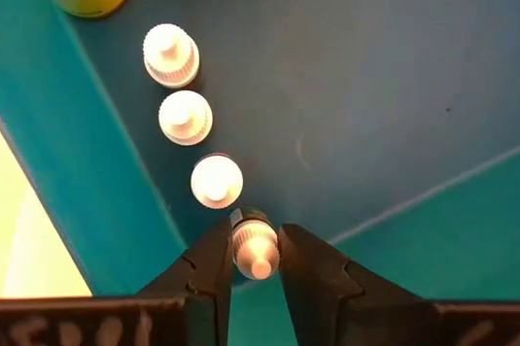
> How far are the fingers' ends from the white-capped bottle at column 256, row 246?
13 mm
